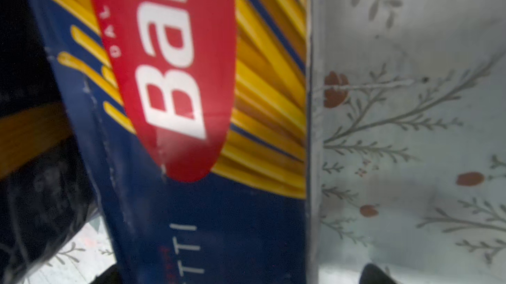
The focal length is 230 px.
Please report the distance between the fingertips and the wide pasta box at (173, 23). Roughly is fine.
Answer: 9 cm.
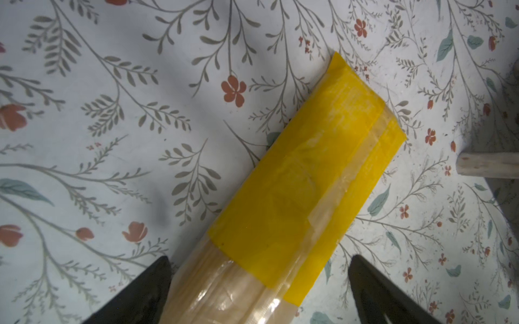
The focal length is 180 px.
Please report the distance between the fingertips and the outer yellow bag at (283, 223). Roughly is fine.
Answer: 3 cm.
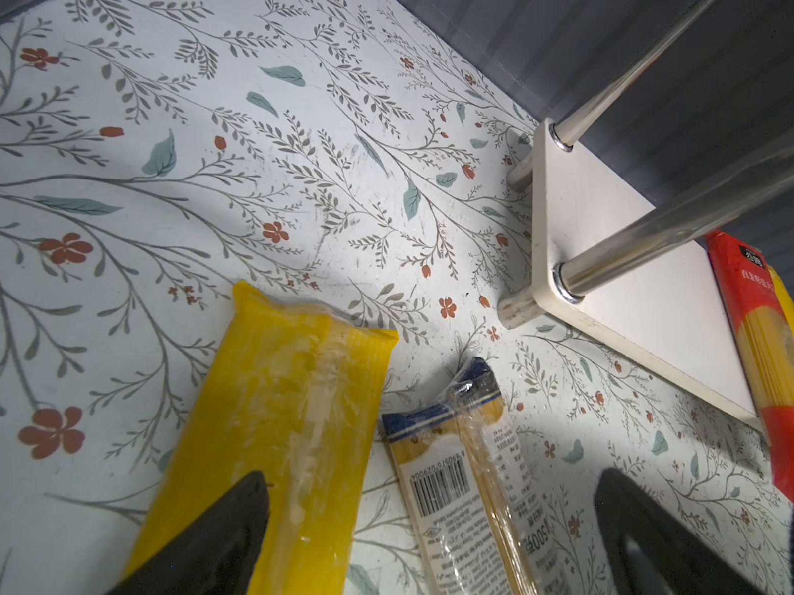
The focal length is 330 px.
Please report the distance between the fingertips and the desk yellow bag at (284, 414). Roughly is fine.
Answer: 9 cm.
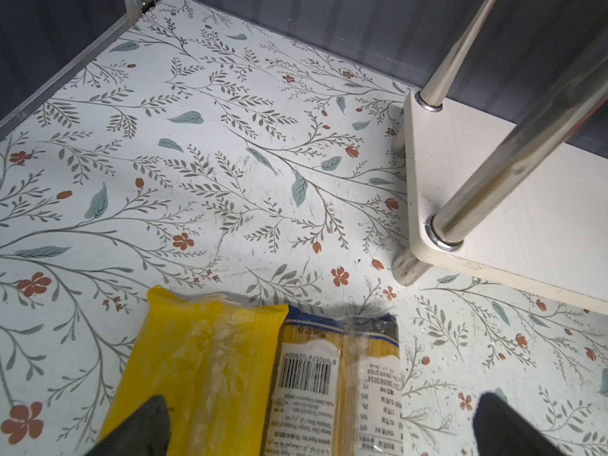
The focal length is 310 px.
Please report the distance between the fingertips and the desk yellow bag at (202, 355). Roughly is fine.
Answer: 11 cm.
